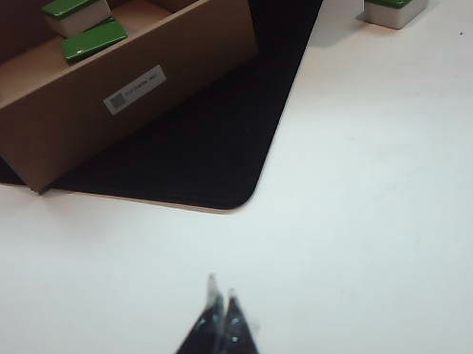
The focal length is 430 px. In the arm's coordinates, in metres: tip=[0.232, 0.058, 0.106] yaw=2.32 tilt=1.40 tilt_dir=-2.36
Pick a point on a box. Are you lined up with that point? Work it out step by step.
Box: pixel (136, 90)
Going straight down, the gripper lands: below the image
Error right in the image ≈ -0.089 m
Error up in the image ≈ 0.178 m
Image right, in the arm's axes = (cos(yaw), sin(yaw)) = (cos(2.32), sin(2.32)) = (-0.681, 0.732)
Image up, in the arm's axes = (-sin(yaw), cos(yaw)) = (-0.732, -0.681)
Move = error right · image right + error up · image up = -0.089 · (-0.681, 0.732) + 0.178 · (-0.732, -0.681) = (-0.070, -0.186) m
Target = tip + move = (0.232, 0.058) + (-0.070, -0.186) = (0.162, -0.128) m
Length of the move = √((-0.070)² + (-0.186)²) = 0.199 m
Lined up (within 0.02 m)? 0.199 ≥ 0.02, so no
